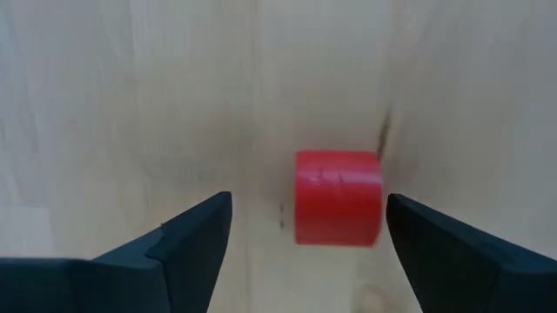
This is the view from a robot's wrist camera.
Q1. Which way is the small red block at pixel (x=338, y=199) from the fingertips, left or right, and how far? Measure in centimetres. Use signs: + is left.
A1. -1.0

